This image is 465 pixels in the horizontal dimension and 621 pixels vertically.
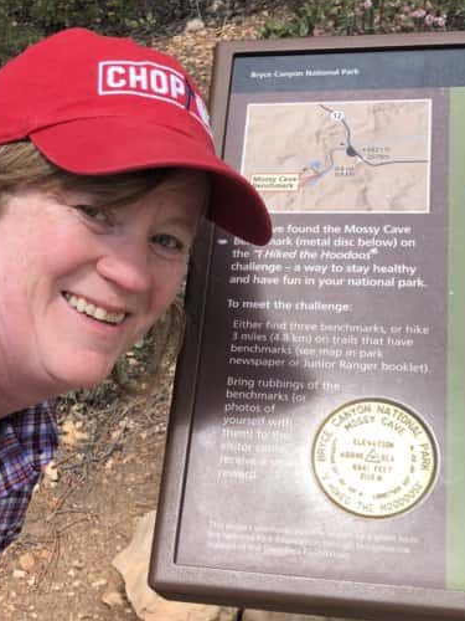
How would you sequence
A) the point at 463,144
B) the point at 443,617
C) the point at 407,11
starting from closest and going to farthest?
the point at 443,617 < the point at 463,144 < the point at 407,11

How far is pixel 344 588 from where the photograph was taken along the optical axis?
143 cm

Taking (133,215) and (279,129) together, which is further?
(279,129)

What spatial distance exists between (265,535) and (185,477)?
0.16 meters

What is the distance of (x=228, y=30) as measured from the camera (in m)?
5.12

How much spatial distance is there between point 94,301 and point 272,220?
429mm

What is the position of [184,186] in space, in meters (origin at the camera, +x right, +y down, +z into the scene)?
(-0.08, -0.19, 1.46)

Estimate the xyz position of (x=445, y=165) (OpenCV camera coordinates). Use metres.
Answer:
(0.37, -0.25, 1.65)

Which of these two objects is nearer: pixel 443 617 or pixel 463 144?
pixel 443 617

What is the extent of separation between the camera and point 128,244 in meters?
1.41

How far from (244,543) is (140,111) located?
68 cm

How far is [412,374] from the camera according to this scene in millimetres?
1529

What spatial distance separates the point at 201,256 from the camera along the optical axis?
1.70 meters

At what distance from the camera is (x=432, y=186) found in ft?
5.40

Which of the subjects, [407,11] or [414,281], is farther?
[407,11]

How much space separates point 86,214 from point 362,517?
24.5 inches

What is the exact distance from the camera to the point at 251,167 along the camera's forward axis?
1755 millimetres

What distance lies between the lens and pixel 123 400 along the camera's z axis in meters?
3.40

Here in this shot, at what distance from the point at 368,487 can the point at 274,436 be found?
171mm

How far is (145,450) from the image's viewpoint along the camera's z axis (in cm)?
321

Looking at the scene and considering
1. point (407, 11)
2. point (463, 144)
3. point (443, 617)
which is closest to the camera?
point (443, 617)

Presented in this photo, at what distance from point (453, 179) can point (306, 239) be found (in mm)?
268

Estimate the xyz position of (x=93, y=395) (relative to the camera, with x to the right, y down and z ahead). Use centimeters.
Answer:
(-50, 30, 339)
